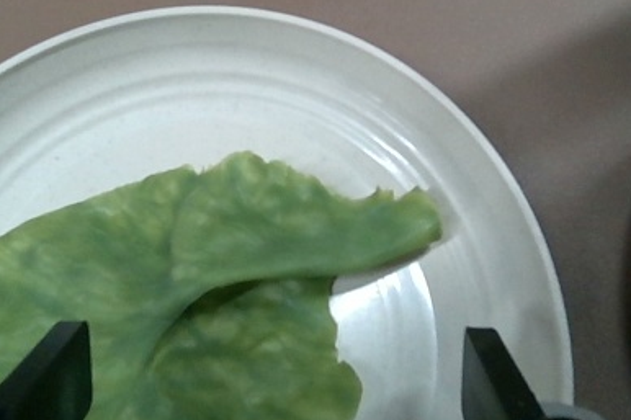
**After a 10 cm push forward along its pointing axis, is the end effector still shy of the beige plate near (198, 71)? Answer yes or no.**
no

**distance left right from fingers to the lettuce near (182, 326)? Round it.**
0.03 m left

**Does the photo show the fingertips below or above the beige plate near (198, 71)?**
below

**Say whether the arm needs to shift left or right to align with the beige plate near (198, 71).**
left

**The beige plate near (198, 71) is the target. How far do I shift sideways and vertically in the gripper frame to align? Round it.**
0.03 m left / 0.07 m up

